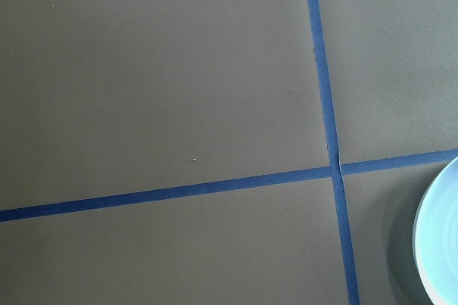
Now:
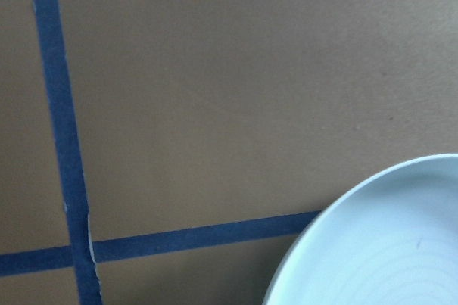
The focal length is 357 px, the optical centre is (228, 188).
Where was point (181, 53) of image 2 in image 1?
[382, 71]
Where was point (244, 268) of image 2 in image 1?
[417, 179]
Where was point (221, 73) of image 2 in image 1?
[402, 80]
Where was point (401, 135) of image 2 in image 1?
out of view
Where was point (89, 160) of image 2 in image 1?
[339, 124]
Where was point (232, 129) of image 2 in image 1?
[408, 107]
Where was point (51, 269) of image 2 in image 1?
[321, 178]
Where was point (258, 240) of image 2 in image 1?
[423, 164]
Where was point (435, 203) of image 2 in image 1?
out of view
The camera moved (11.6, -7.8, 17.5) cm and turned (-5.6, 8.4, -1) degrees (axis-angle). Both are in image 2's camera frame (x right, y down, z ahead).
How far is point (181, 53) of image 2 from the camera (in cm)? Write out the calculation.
Same point in image 1: (382, 71)
Lens distortion: small
Corrected for the turn = (382, 71) rotated by (5.6, -8.4, 1) degrees = (330, 40)
Shift in x = 330 - 181 = 149 px
Pixels from centre = 330 - 228 = 102 px
Depth = (focal length * move right - pixels from centre * move ahead) / shift = (357 * 11.6 - 102 * 17.5) / 149 = (4141.2 - 1785) / 149 = 2356.2 / 149 = 15.8 cm
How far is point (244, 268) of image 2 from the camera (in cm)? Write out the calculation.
Same point in image 1: (417, 179)
Lens distortion: small
Corrected for the turn = (417, 179) rotated by (5.6, -8.4, 1) degrees = (356, 148)
Shift in y = 148 - 268 = -120 px
Pixels from centre = 148 - 188 = -40 px
Depth = (focal length * move down - pixels from centre * move ahead) / shift = (357 * (-7.8) - (-40) * 17.5) / (-120) = (-2784.6 - (-700)) / (-120) = -2084.6 / (-120) = 17.4 cm
